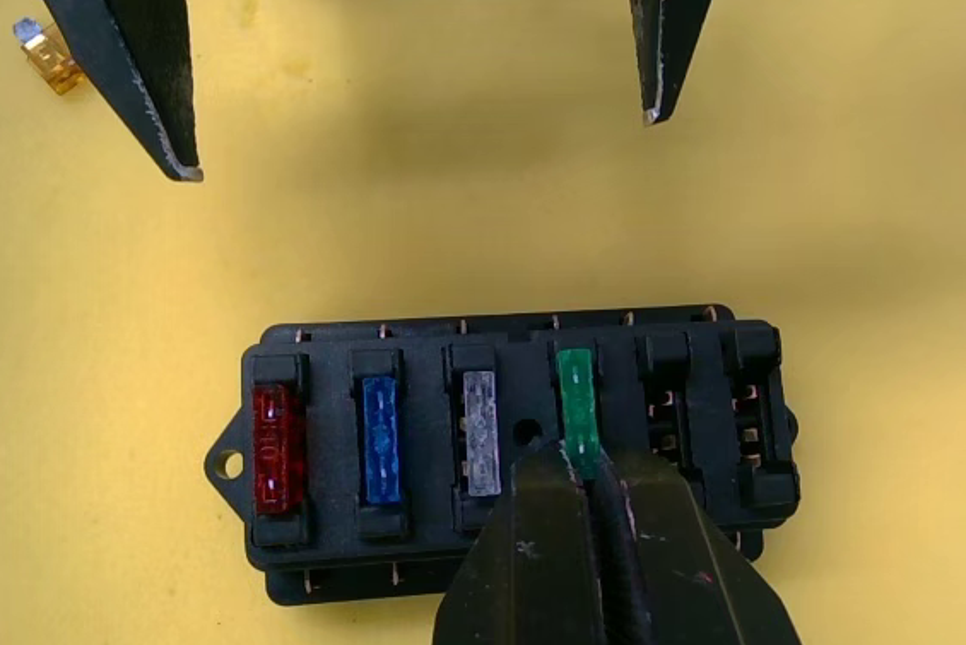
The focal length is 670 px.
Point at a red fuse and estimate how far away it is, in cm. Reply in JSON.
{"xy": [277, 447], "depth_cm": 10.0}
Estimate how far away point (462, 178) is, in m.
0.142
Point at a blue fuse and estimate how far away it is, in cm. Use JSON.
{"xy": [380, 440], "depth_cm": 10.2}
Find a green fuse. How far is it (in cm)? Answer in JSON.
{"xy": [573, 414], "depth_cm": 10.4}
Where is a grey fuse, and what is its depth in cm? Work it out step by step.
Location: (483, 431)
Endpoints: (478, 371), (483, 494)
Size in pixels = √((483 − 478)² + (494 − 371)²) = 123 px
Physical size ≈ 1.9 cm
Depth = focal length × physical size ÷ size in pixels = 670 × 1.9 ÷ 123 = 10.3 cm
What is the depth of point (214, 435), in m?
0.127
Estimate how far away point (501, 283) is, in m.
0.138
